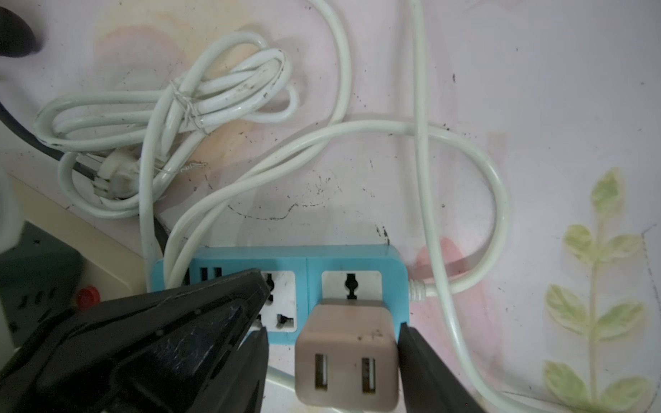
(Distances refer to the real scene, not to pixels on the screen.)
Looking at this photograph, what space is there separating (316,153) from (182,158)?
92mm

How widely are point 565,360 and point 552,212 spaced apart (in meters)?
0.086

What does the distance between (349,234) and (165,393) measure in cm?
12.1

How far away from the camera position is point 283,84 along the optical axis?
14.4 centimetres

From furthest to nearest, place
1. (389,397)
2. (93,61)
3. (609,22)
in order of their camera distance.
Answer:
(93,61) > (609,22) > (389,397)

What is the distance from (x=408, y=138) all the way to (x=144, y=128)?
175 millimetres

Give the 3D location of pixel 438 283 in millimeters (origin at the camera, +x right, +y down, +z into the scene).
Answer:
(63, 42, 141)

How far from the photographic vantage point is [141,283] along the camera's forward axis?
0.542 ft

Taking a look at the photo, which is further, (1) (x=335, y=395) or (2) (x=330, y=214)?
(2) (x=330, y=214)

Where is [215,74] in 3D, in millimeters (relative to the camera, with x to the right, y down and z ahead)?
(-85, -92, 178)

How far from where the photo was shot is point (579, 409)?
0.150 m

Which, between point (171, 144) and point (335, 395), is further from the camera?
point (171, 144)

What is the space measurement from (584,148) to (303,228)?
0.182 meters

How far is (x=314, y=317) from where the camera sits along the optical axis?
11.3cm

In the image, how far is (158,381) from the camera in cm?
10.5

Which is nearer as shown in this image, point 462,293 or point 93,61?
point 462,293

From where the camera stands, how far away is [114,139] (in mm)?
156

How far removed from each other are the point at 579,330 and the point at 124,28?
1.240ft

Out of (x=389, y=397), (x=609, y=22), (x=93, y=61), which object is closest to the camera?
(x=389, y=397)

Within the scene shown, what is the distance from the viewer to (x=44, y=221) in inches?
6.96

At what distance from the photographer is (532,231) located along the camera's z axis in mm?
152

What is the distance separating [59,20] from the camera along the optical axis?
196mm

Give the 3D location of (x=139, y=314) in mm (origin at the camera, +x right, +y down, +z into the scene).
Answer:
(-85, 45, 106)
